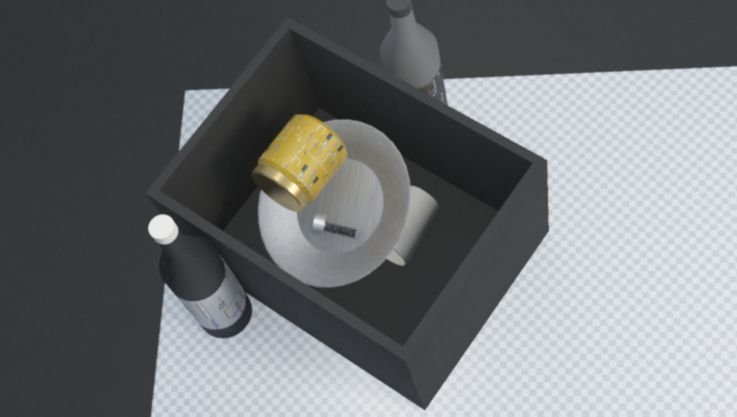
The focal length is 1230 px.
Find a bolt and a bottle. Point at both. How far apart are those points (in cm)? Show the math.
Bolt: at (331, 228), depth ≈ 158.3 cm
Bottle: at (201, 280), depth ≈ 150.2 cm
Difference across the image ≈ 16.9 cm
Depth difference = 158.3 − 150.2 = 8.1 cm
Straight-line distance = √(difference across the image² + depth difference²) = √(16.9² + 8.1²) = 18.7 cm
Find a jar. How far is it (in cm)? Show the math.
Position in the image: (299, 162)
Edges: (271, 198), (328, 127)
Size in pixels = √((328 − 271)² + (198 − 127)²) = 91 px
Real size ≈ 12.0 cm
Depth = focal length × real size / size in pixels = 1230 × 12.0 / 91 = 162.2 cm
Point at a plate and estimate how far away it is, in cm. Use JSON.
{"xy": [348, 201], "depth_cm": 161.2}
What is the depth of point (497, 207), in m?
1.681
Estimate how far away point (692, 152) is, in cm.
169.0
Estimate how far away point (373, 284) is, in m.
1.674
